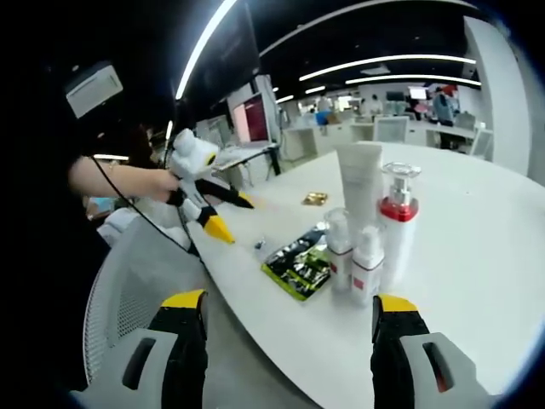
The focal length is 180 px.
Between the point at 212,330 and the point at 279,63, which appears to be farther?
the point at 279,63

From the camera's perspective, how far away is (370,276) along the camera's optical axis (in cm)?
15.7

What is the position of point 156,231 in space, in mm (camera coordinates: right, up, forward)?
(-249, -39, 289)

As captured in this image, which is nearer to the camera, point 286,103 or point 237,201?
point 237,201

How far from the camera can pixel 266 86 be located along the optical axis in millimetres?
3871

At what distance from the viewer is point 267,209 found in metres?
0.509

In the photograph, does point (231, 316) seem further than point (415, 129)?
No

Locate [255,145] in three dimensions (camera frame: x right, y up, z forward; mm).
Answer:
(-128, 316, 811)

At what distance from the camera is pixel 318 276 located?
25.6 cm

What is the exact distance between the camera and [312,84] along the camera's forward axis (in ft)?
13.705

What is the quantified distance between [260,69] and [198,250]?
23.85 inches

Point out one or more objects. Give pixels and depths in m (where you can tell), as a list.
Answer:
- grey mesh chair (128, 281)
- red band (398, 210)
- gold sachet (314, 198): 0.495 m
- tall white tube (359, 183): 0.177 m
- black-green packet (298, 260): 0.300 m

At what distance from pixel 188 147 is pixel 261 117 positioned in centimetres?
53.5

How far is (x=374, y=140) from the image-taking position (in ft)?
5.057

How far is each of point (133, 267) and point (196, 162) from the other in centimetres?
19.3

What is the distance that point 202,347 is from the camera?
61mm

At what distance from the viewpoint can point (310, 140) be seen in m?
3.186

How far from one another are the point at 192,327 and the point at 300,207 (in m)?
0.425
